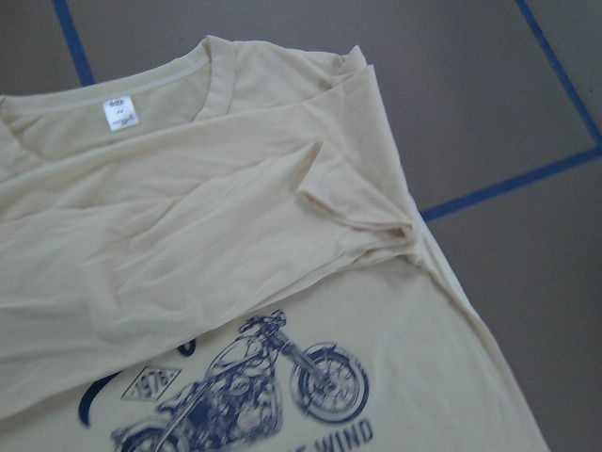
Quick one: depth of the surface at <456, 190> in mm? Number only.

359

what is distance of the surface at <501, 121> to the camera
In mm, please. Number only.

384

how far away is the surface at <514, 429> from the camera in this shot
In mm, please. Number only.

318

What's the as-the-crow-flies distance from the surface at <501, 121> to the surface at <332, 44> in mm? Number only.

162

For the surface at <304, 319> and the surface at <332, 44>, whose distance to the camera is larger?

surface at <332, 44>

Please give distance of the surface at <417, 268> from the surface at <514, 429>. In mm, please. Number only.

135

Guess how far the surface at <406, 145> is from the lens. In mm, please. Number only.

361

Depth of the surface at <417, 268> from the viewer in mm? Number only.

336

